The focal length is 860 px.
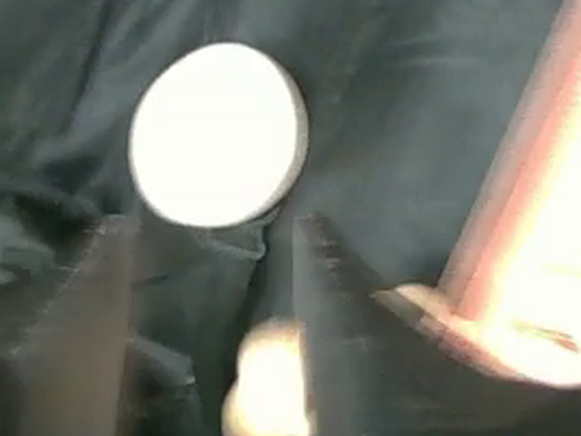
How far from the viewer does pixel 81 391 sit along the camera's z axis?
0.247 feet

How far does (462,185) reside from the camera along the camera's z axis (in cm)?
33.0

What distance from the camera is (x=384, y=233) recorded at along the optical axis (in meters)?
0.356

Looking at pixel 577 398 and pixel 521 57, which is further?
pixel 521 57

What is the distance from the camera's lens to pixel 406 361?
0.085 meters

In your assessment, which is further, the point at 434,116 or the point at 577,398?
the point at 434,116

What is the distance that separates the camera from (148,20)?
1.535ft

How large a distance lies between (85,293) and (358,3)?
0.305 metres

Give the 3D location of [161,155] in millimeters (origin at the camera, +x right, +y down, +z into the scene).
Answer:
(-65, -32, 425)

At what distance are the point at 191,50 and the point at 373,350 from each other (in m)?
0.374

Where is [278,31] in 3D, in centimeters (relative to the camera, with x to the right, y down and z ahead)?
(-0.6, -9.0, 40.7)

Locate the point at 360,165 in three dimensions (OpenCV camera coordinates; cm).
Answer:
(3.0, -2.3, 36.9)

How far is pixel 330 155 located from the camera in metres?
0.383

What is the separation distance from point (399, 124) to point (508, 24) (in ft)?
0.207

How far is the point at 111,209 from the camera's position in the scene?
48.1cm

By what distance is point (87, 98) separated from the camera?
1.624ft

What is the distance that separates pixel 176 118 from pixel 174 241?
63 millimetres

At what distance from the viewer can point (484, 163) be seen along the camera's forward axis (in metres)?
0.322

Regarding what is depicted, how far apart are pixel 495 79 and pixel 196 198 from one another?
16.0 centimetres

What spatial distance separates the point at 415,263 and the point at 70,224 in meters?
0.236
